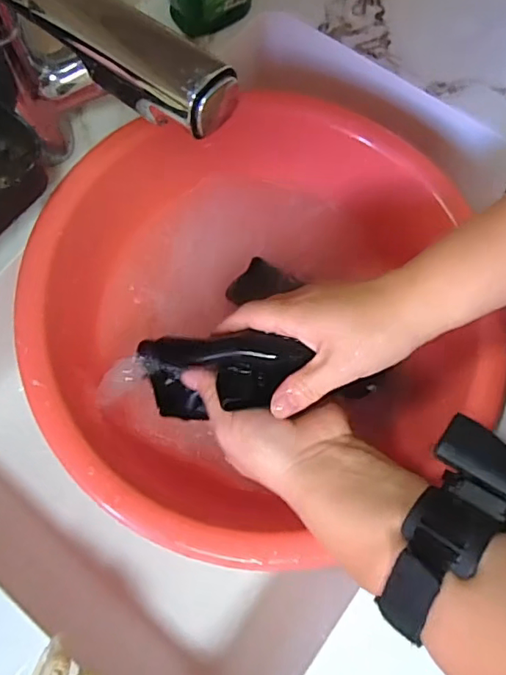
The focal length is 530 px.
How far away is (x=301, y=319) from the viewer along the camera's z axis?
341 mm

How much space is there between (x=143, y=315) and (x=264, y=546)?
21.6cm

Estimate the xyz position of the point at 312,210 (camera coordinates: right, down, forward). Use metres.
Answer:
(0.057, -0.124, 0.507)

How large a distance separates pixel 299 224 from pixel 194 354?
0.21 m

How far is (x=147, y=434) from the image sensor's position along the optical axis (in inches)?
17.50

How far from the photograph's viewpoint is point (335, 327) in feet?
1.09

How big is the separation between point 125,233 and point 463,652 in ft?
1.21

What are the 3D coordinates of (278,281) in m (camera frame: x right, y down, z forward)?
(0.023, -0.052, 0.482)

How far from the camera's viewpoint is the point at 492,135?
1.550 feet

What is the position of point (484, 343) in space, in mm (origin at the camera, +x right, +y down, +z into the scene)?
(165, 2, 402)

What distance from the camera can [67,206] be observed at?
1.341 ft

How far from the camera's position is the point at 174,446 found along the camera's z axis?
452 mm

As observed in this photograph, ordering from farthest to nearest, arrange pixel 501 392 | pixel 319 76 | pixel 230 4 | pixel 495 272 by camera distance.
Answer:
pixel 319 76 > pixel 230 4 > pixel 501 392 > pixel 495 272

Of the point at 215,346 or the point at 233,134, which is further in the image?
the point at 233,134

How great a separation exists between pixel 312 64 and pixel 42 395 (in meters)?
0.40

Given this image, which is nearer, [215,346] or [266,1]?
[215,346]

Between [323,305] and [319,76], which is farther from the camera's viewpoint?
[319,76]

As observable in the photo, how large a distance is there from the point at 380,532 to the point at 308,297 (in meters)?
0.14

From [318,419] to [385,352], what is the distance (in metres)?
0.06

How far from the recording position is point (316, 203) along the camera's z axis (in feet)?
1.65

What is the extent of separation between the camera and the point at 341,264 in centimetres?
51.5

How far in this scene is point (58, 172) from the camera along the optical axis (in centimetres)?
41.1

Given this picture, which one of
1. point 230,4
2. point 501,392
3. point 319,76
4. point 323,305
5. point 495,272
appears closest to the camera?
point 495,272
